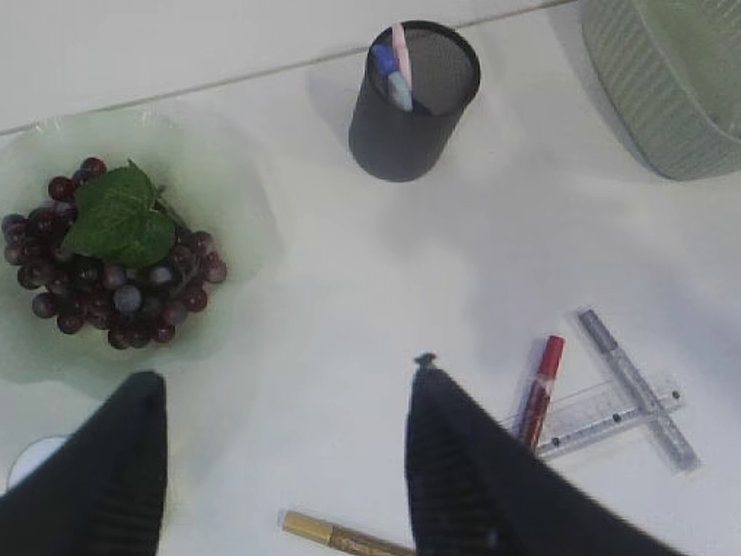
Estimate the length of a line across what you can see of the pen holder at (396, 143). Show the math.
True size ≈ 12.4 cm
Opposite edges: (396, 180), (434, 24)
Size in the image = √((434 − 396)² + (180 − 24)²) = 161 px
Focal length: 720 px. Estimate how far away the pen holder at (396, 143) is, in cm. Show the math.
Distance = focal length × true size / size in the image = 720 × 12.4 / 161 = 55.5 cm
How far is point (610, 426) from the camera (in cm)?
52.3
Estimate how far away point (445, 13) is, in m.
0.660
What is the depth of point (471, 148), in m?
0.608
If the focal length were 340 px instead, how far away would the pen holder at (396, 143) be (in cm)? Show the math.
Distance = focal length × true size / size in the image = 340 × 12.4 / 161 = 26.2 cm
